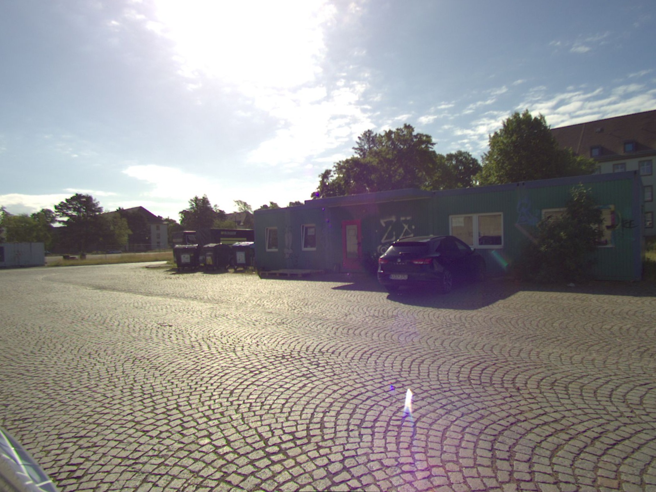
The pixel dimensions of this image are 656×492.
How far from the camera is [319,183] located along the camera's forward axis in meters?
44.2

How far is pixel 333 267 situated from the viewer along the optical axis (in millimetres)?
17571

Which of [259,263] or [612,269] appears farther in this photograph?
[259,263]

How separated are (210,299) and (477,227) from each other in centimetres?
890

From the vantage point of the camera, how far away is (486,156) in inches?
1485

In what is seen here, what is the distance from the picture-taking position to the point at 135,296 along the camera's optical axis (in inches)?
527

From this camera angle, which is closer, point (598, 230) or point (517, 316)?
point (517, 316)

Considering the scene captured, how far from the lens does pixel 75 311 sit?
9.82 metres

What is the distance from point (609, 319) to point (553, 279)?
175 inches

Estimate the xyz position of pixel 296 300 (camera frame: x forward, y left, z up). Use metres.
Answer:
(10.56, 0.82, -1.37)

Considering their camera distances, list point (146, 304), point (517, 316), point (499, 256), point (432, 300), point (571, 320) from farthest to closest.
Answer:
point (499, 256), point (146, 304), point (432, 300), point (517, 316), point (571, 320)

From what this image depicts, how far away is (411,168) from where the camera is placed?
4109 cm

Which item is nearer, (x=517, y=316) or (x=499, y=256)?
(x=517, y=316)

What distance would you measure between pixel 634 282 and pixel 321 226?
11.3m

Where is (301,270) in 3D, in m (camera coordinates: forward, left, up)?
(18.76, 1.18, -1.08)

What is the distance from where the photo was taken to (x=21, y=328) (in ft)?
25.7

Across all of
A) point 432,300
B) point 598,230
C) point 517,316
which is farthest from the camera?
point 598,230

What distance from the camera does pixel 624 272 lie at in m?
11.2

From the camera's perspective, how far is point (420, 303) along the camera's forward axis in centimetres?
931

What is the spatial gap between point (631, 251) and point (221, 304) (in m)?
11.2

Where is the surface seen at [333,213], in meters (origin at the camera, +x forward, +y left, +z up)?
(17.55, -0.21, 1.35)

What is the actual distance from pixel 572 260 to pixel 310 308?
7065 mm

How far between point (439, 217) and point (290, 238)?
7488 millimetres
